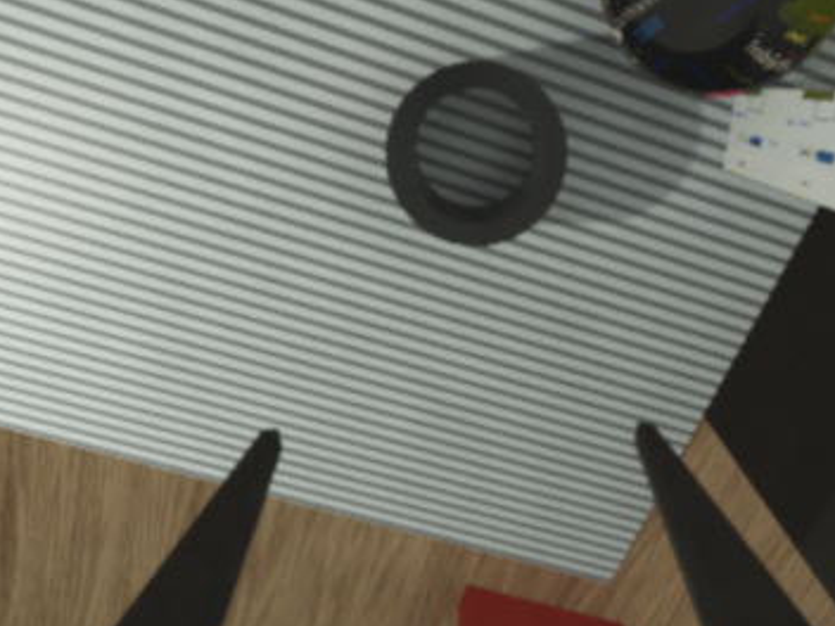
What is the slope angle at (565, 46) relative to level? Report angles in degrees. 0 deg
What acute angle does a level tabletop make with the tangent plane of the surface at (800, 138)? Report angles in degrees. 90 deg
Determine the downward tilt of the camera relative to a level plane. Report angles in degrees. 67 deg
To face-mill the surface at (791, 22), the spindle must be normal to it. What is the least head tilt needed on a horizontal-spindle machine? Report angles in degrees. 32 deg
